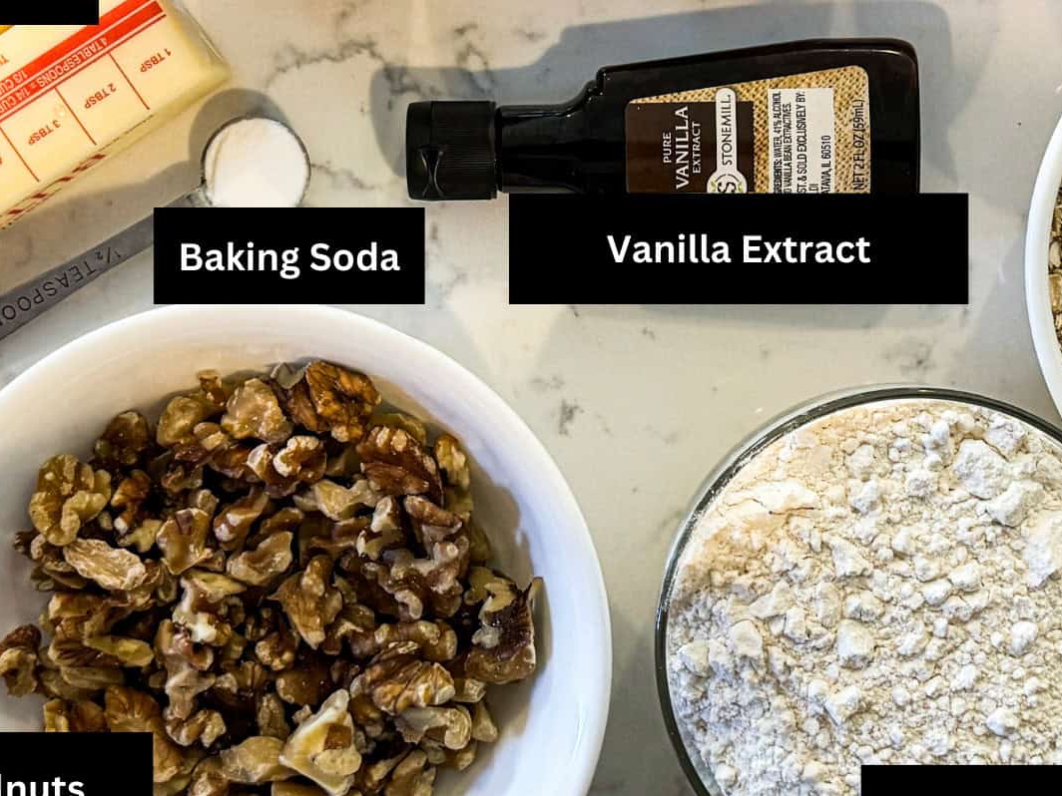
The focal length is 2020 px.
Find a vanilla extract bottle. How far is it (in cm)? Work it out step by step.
Pixel: (692, 129)
Opposite edges: (405, 161), (916, 108)
Span in the image = √((916 - 405)² + (161 - 108)²) = 514 px
Real span ≈ 11.4 cm
Depth = focal length × real span / span in the image = 2020 × 11.4 / 514 = 44.8 cm
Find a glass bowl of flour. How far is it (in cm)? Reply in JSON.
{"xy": [906, 624], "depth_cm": 40.2}
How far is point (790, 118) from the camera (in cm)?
44.4
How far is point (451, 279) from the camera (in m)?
0.47
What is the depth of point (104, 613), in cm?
41.6
